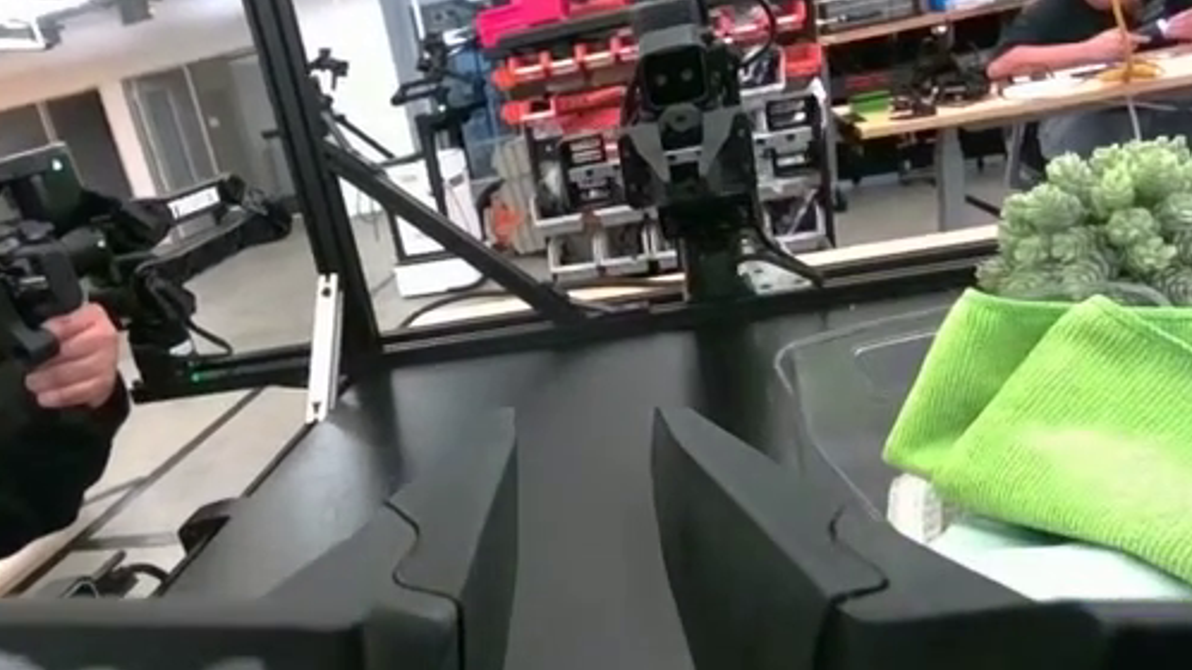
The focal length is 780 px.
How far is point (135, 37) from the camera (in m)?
4.511
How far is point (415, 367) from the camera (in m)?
0.758
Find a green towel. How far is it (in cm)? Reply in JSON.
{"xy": [1083, 424], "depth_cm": 26.6}
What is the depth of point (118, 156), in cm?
458.6
